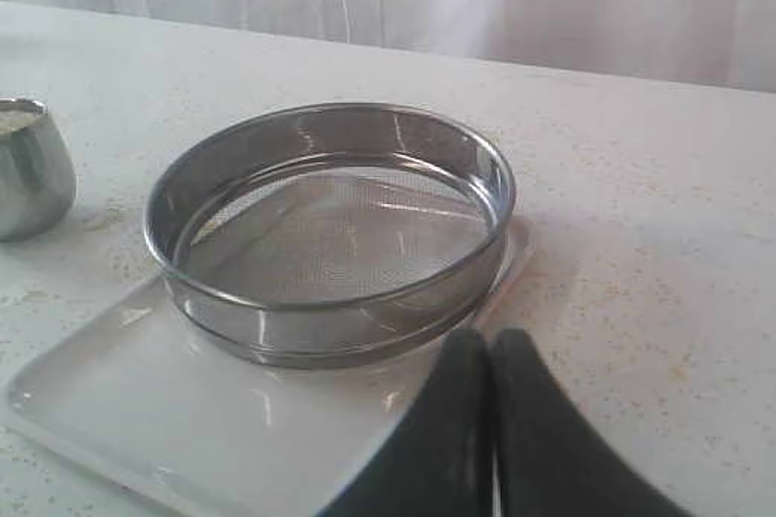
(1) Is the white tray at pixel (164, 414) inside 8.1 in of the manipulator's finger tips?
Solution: nope
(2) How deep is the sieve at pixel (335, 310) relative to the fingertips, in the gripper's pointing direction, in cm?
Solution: 19.6
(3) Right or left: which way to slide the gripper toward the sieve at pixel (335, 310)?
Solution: left
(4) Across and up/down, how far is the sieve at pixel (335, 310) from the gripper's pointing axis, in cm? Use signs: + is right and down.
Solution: (-6.3, 9.5)
